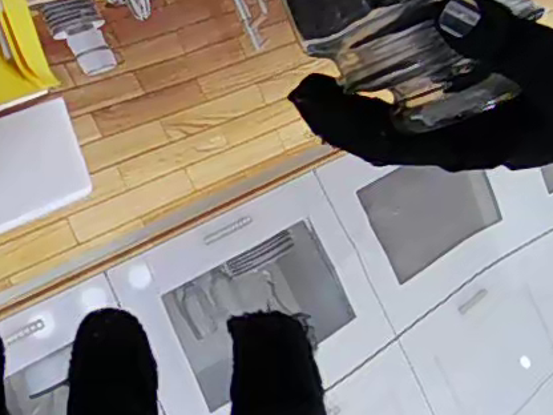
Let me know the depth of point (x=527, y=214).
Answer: 1088mm.
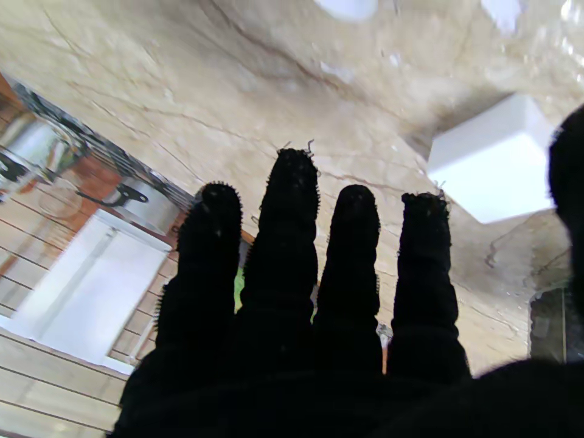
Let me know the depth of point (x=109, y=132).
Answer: 353mm.
